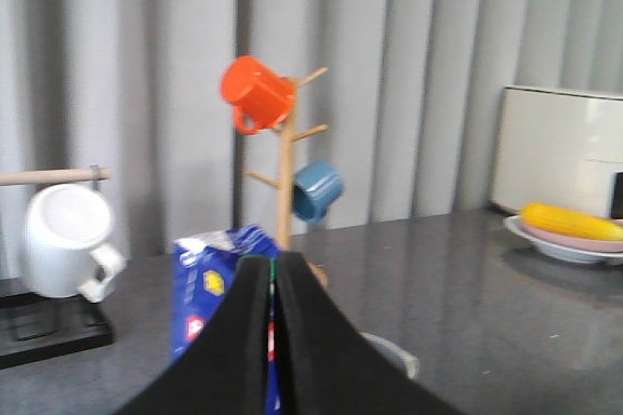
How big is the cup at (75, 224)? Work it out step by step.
Physical size ≈ 10.9 cm
Opposite edges: (71, 295), (78, 185)
Size in pixels = √((78 - 71)² + (295 - 185)²) = 110 px
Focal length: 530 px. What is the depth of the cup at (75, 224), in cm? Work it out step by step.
Distance = focal length × physical size / size in pixels = 530 × 10.9 / 110 = 52.5 cm
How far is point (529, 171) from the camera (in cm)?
102.8
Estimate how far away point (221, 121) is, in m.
0.78
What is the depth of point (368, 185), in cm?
99.1
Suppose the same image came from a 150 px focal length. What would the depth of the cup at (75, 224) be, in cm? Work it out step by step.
Distance = focal length × physical size / size in pixels = 150 × 10.9 / 110 = 14.9 cm
